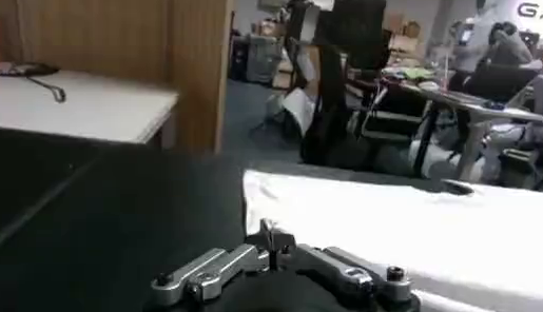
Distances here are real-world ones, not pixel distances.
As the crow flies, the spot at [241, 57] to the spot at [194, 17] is five hundred thirty-six centimetres.
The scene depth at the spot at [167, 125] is one hundred eleven centimetres.
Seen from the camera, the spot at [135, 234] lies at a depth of thirty-four centimetres.
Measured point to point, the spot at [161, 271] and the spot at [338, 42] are two hundred twenty-two centimetres apart.
